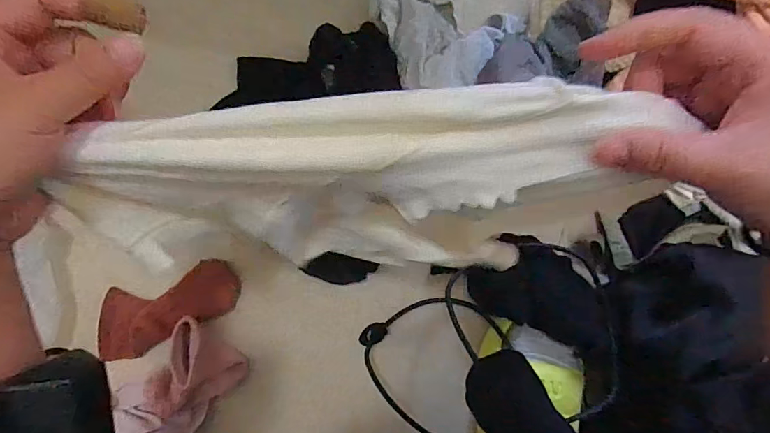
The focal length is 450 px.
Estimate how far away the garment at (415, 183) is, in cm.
25.1
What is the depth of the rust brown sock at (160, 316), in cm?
45.1
